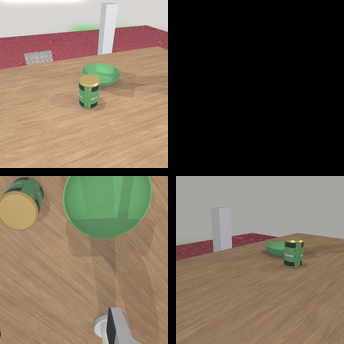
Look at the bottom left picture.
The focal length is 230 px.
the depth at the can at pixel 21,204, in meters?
around 0.395 meters
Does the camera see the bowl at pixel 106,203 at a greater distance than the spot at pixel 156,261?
no
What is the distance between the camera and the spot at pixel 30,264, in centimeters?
around 59.5 centimeters
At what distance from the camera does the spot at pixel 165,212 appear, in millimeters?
around 536 millimeters
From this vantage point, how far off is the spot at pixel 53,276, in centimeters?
around 61.9 centimeters
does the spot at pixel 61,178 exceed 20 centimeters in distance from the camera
yes
